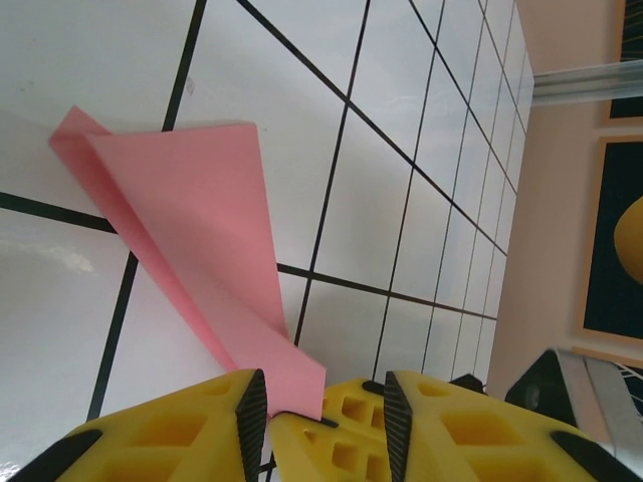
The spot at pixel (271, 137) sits 7.1 inches from the camera.
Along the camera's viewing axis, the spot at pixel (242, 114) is 6.5 inches out.
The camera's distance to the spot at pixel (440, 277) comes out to 15.0 inches.
